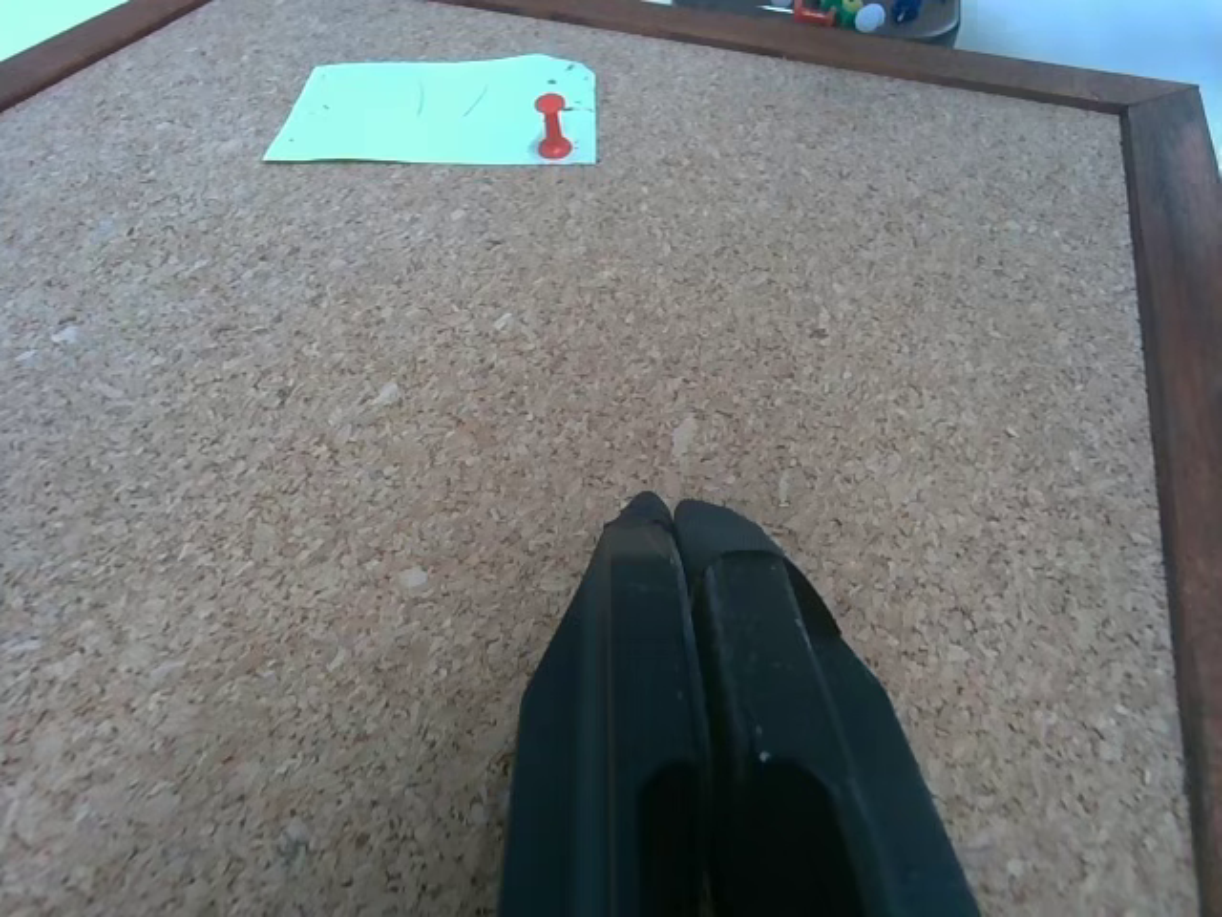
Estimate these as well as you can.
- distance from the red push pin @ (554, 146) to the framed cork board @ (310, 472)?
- ~102 mm.
